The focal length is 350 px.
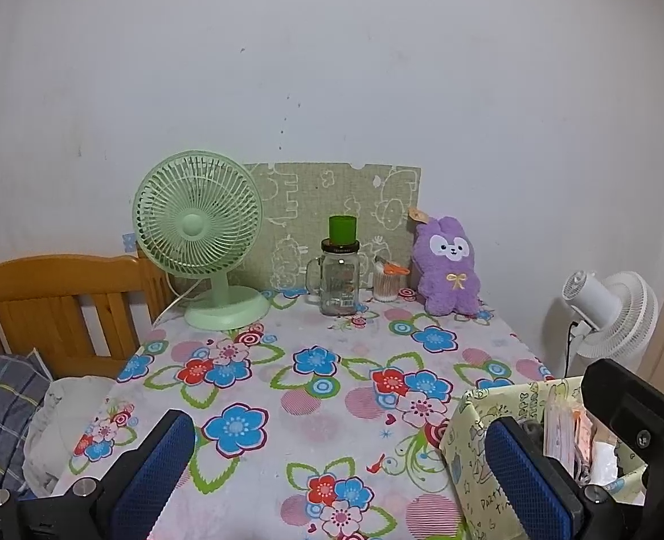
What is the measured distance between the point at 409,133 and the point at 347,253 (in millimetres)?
308

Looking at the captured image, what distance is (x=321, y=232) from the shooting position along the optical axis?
765 millimetres

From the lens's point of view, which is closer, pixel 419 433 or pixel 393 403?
pixel 419 433

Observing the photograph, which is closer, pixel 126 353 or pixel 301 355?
pixel 301 355

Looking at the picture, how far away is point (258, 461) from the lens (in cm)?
33.9

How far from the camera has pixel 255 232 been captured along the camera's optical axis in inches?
22.00

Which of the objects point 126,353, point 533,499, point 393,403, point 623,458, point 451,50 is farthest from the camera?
point 126,353

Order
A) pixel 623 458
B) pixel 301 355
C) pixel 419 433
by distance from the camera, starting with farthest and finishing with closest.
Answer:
1. pixel 301 355
2. pixel 419 433
3. pixel 623 458

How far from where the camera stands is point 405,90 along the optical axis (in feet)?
2.203

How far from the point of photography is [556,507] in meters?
0.056

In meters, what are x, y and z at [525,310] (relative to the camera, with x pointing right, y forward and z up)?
(0.538, 0.868, -0.099)

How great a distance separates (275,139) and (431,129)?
33.2 centimetres

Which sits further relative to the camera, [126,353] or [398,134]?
[126,353]

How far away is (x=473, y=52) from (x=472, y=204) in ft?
1.218

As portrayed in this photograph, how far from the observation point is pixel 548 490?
6.3 centimetres

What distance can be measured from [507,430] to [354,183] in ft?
2.240

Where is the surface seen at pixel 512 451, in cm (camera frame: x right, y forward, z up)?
(5.5, 8.4, -5.3)

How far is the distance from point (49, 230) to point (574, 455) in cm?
108.4

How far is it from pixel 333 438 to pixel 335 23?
2.486 feet

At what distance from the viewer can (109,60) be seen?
57.4 cm

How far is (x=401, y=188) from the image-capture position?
2.441 feet

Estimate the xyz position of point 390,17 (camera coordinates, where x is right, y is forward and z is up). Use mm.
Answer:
(121, 610, 553)

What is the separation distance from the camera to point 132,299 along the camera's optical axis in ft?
2.498
